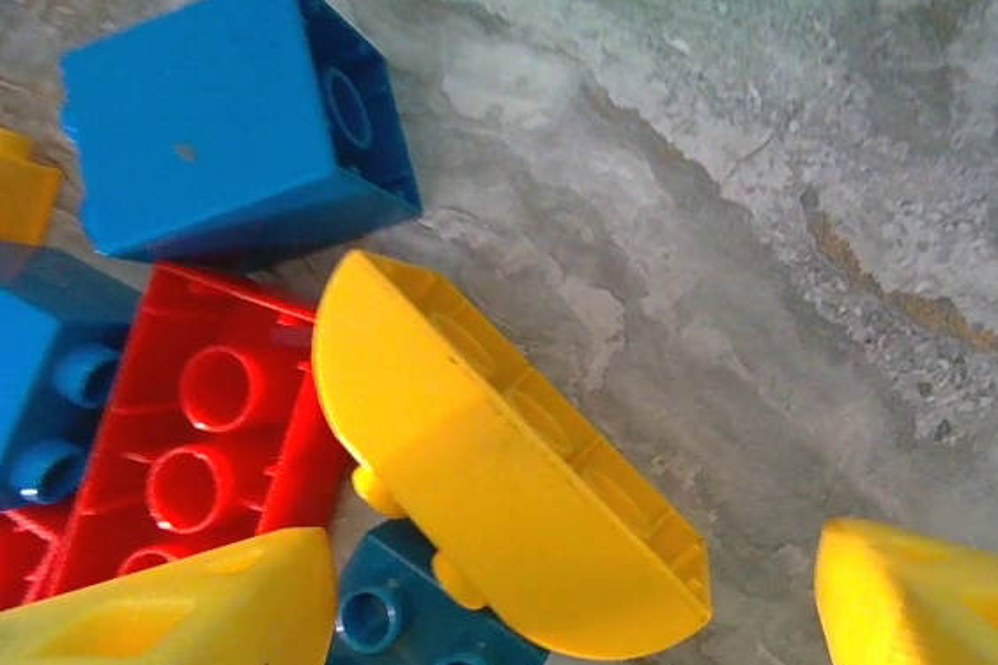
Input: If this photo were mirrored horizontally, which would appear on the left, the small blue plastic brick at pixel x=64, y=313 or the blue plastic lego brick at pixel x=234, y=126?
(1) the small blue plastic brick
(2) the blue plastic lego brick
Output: 2
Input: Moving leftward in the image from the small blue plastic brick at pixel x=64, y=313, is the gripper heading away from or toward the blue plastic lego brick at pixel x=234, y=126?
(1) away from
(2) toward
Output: 1
